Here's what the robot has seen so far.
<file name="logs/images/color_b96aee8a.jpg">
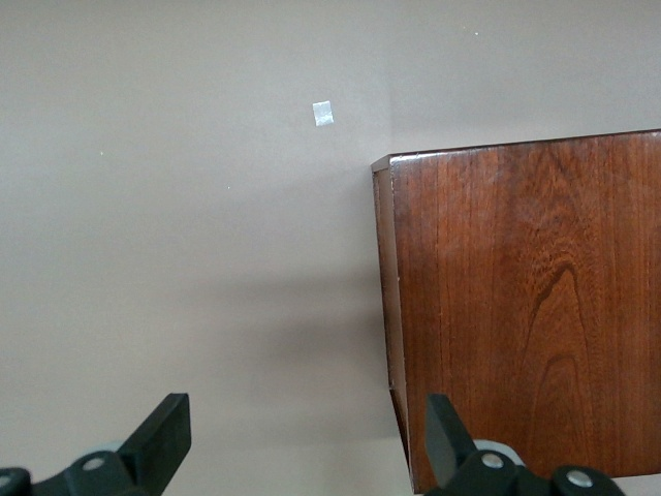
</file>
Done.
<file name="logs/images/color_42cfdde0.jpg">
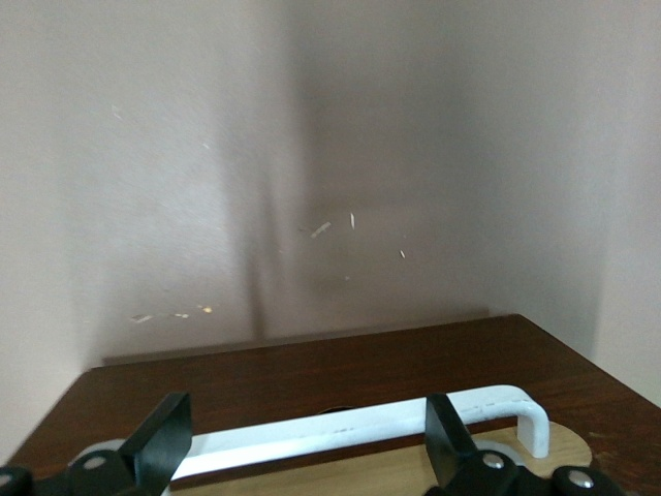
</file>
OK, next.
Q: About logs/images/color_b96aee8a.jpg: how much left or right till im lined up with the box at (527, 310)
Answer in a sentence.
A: With respect to the gripper tips, the lateral displacement of the box at (527, 310) is 19.2 cm to the right.
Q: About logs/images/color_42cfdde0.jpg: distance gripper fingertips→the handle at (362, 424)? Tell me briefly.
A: The handle at (362, 424) sits 2.5 cm from the gripper's fingertips.
